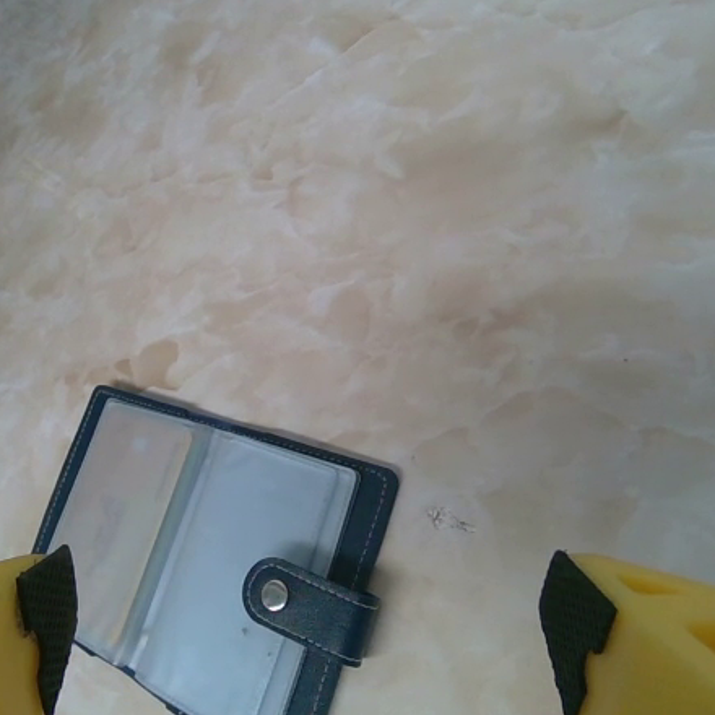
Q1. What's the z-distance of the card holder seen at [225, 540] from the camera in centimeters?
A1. 23.6

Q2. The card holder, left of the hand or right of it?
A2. left

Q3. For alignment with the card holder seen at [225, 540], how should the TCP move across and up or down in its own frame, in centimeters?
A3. 2.9 to the left, then 9.5 down

